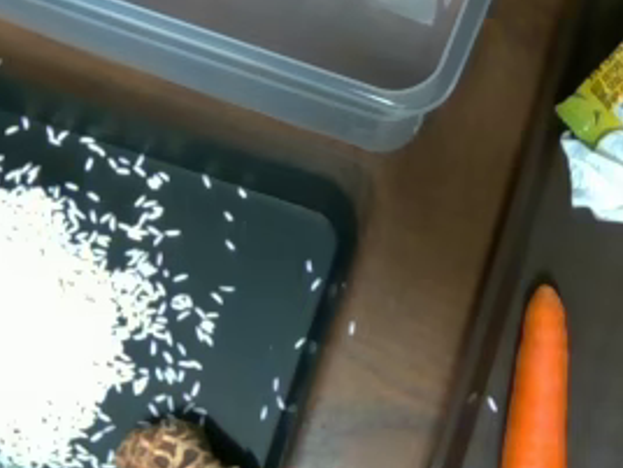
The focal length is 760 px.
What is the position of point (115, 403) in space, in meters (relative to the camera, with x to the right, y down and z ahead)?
(-0.088, 0.076, 0.346)

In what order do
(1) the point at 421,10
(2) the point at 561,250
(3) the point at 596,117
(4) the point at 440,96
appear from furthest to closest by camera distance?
(1) the point at 421,10 → (2) the point at 561,250 → (3) the point at 596,117 → (4) the point at 440,96

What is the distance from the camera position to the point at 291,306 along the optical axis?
0.350 m

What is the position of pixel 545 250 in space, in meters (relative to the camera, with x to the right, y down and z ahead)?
(0.108, 0.007, 0.345)

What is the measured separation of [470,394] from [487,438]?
0.066ft

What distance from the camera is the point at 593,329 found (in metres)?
0.338

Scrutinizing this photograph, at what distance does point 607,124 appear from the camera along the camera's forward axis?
0.322 m

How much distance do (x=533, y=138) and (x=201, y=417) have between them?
20.1 cm

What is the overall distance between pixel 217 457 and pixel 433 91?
0.186 metres

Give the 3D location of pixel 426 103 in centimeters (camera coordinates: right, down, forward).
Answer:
(4.1, -4.6, 26.7)

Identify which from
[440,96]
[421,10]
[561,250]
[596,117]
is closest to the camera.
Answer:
[440,96]

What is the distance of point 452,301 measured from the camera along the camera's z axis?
34.7cm

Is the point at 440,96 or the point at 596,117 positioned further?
the point at 596,117

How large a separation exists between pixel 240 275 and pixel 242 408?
2.36 inches

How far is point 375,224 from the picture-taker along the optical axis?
0.356 metres

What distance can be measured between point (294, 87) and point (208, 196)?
0.092 meters

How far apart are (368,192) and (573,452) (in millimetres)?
148

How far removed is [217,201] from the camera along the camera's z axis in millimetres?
361

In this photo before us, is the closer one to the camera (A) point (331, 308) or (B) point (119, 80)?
(A) point (331, 308)

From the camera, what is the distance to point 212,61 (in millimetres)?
300

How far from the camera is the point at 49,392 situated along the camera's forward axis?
349 millimetres

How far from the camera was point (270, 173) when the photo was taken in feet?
1.179

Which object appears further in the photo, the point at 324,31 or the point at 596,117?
the point at 324,31
